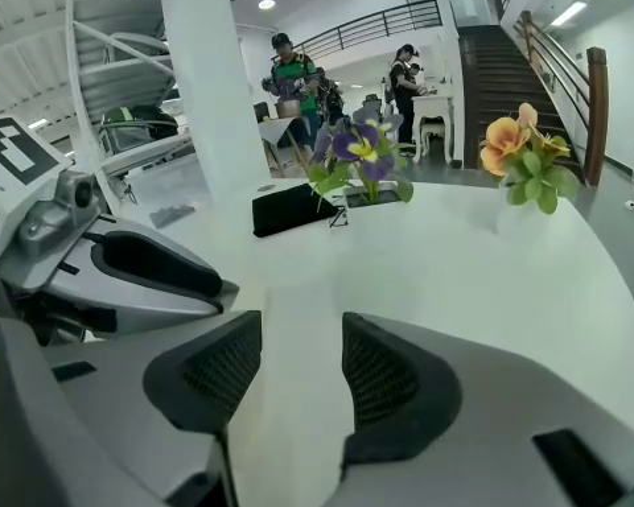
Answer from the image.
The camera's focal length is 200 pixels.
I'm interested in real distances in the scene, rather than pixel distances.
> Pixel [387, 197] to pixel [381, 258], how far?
7.0 cm.
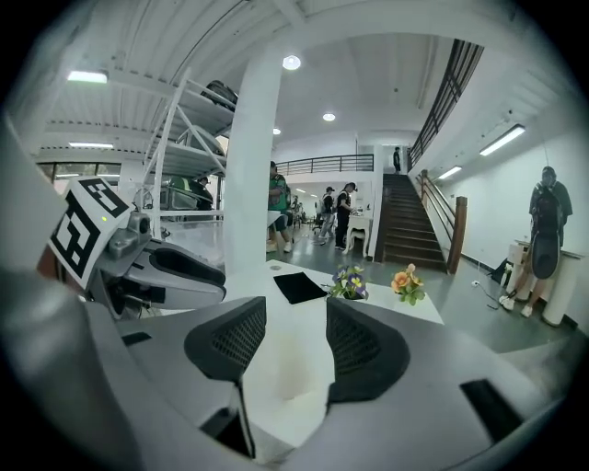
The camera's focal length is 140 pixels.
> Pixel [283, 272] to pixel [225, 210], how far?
63.0 cm.
